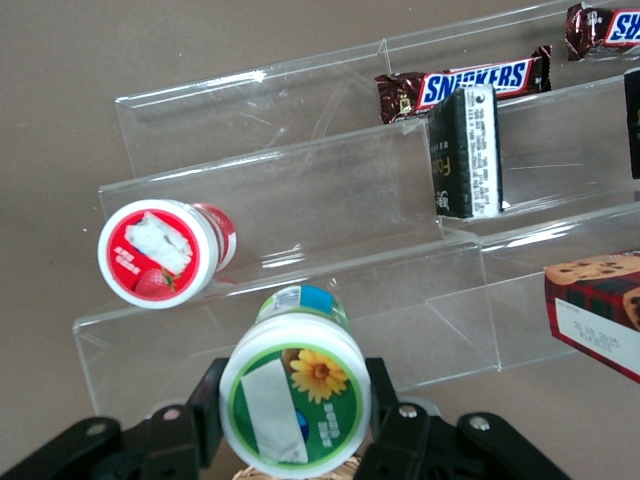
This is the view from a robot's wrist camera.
Tell me how far into the scene the green gum at (x=296, y=395) sits, measured from the camera. [inches] 5.1 inches
Tell me how far into the scene pixel (x=87, y=280) sits, measured from the camera. [inches] 14.1 inches
Tell me how far into the scene pixel (x=232, y=74) sits, measured from the camera. [inches] 13.7 inches
Tell me how far into the scene pixel (x=543, y=333) sits, measured from the camera. [inches] 8.8 inches
Tell me how far into the scene pixel (x=183, y=135) sits, measured from the camera. [inches] 13.8 inches
Tell me how far into the scene pixel (x=72, y=222) sits, measured from the camera. [inches] 13.9 inches
Is pixel (x=306, y=280) less than 10 inches from the camera? (yes/no) yes
camera to pixel (x=459, y=143) distance pls
[inches] 8.6 inches
